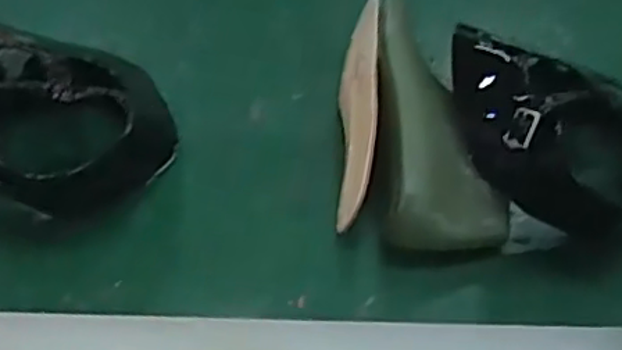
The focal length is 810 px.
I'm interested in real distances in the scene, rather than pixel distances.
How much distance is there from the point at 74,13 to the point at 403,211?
1.120ft

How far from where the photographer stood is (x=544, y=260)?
0.506 metres

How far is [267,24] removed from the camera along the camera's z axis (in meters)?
0.669

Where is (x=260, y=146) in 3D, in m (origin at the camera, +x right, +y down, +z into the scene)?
(-0.035, -0.020, 0.565)

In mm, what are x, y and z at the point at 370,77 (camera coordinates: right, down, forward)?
(39, -64, 534)

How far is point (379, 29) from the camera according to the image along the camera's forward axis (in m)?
0.551

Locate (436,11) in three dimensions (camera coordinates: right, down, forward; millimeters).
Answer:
(103, -134, 670)

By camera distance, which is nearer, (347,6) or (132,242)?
(132,242)

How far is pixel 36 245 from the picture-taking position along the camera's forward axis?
1.676 ft

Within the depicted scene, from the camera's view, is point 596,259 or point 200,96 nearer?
point 596,259

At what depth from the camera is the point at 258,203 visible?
0.531 metres

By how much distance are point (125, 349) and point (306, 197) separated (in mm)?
177

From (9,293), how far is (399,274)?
0.236m

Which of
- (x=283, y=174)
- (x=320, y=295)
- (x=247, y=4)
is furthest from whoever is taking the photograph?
(x=247, y=4)

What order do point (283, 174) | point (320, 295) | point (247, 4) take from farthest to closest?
point (247, 4) → point (283, 174) → point (320, 295)

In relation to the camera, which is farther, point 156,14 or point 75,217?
point 156,14

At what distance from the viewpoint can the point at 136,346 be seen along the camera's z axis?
1.311 feet

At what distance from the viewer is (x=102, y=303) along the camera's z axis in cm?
48.0

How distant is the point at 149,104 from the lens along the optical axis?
23.13 inches

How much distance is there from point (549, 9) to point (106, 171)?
1.233ft

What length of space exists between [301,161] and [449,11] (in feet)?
0.687

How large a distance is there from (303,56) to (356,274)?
0.677 ft

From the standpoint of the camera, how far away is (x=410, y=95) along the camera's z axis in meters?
0.519
